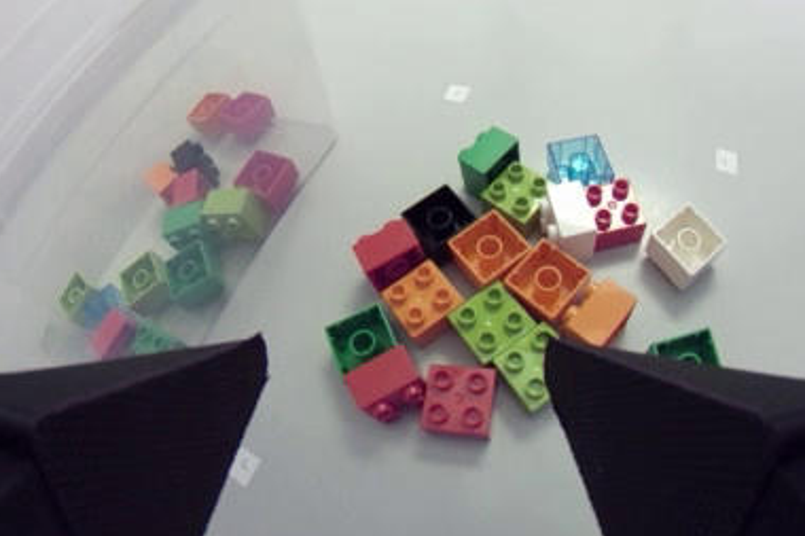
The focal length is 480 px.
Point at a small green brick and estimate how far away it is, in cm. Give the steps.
Location: (492, 153)
Opposite edges: (464, 179), (510, 135)
Apparent size = sqrt((510 - 464)^2 + (179 - 135)^2) = 64 px
Physical size: about 3.7 cm
Depth = focal length * physical size / apparent size = 480 * 3.7 / 64 = 27.8 cm
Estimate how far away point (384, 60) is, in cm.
38.2
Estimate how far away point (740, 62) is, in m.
0.30
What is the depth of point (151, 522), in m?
0.05
